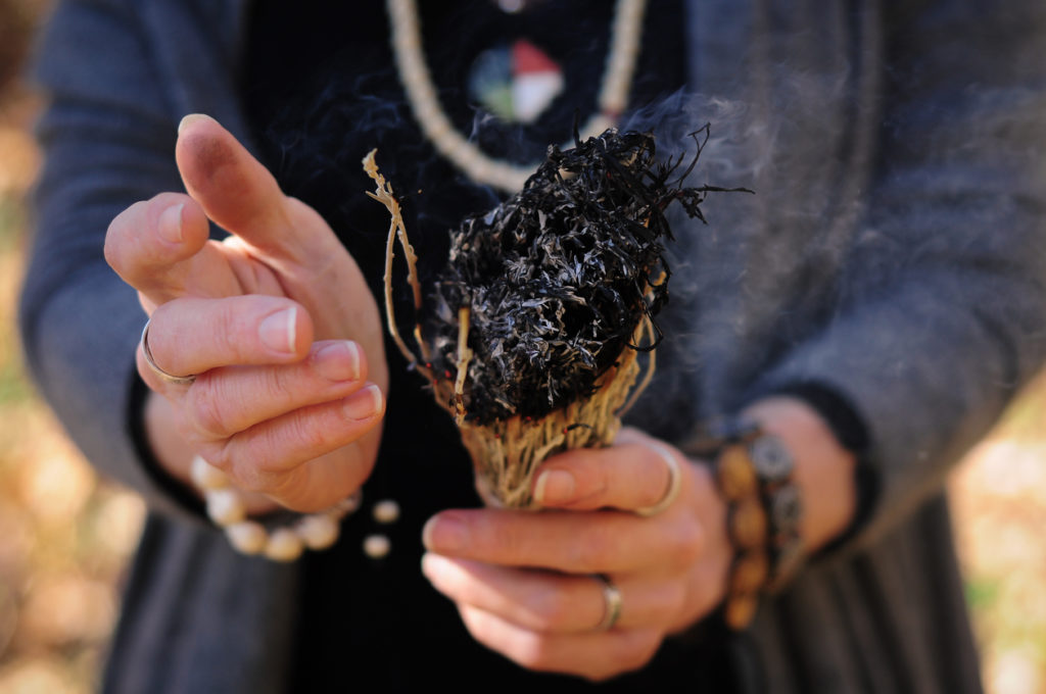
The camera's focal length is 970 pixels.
Input: Give me the range from the camera to the red and white pendant at [516, 82]. Give it in inches.
Output: about 12.8 in
Input: The red and white pendant at [516, 82]: how wide (inches)?
Output: about 1.3 in
Input: Nearer to camera: the burning sage bundle at [547, 305], or the silver ring at [671, 481]?
Output: the burning sage bundle
Input: real length of the silver ring at [671, 481] (inches)?
Output: about 0.8 in
